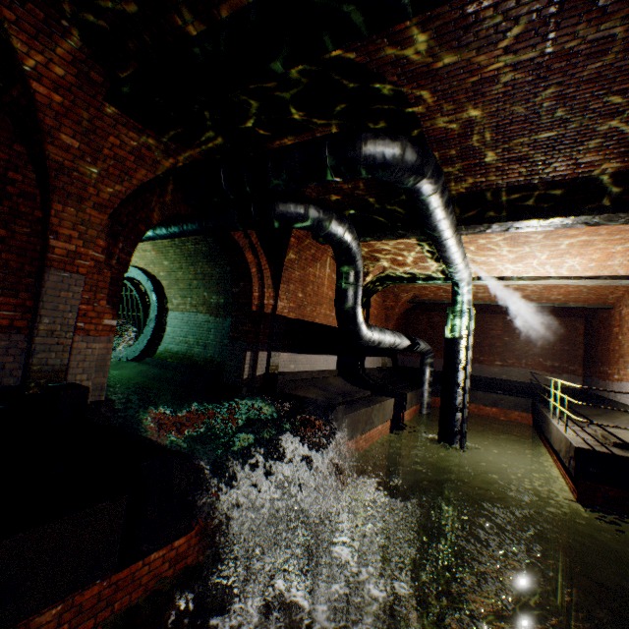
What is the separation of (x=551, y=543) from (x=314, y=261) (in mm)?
10722

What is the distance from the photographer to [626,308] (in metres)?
11.2

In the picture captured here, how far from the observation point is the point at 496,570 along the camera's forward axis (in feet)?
32.8

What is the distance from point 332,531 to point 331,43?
28.8 feet

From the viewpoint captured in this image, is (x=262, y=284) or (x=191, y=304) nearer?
(x=262, y=284)

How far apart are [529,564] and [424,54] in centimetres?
1373

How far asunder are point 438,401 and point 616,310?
29.1 feet

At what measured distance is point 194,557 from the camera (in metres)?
3.89

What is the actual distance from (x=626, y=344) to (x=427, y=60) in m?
13.1

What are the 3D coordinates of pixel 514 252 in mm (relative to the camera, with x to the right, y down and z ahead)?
(5584, -1743, 8781)

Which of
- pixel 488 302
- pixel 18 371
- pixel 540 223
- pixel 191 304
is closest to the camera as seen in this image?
pixel 18 371

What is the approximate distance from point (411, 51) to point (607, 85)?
228cm

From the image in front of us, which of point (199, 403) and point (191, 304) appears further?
point (191, 304)

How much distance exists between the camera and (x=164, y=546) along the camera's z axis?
3.52 m

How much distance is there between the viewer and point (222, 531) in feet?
14.1

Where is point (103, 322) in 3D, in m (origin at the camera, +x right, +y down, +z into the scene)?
(-3.34, 0.13, 4.99)

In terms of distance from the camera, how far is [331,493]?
7.21m

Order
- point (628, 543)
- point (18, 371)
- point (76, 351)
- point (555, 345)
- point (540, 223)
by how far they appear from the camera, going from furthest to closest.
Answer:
point (555, 345)
point (628, 543)
point (540, 223)
point (76, 351)
point (18, 371)

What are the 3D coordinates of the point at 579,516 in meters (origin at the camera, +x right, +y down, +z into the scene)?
(5.79, 4.42, 6.88)

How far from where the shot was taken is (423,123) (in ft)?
14.0

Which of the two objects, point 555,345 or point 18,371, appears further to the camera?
point 555,345

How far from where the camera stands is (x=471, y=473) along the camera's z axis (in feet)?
53.8

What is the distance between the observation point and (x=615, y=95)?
139 inches
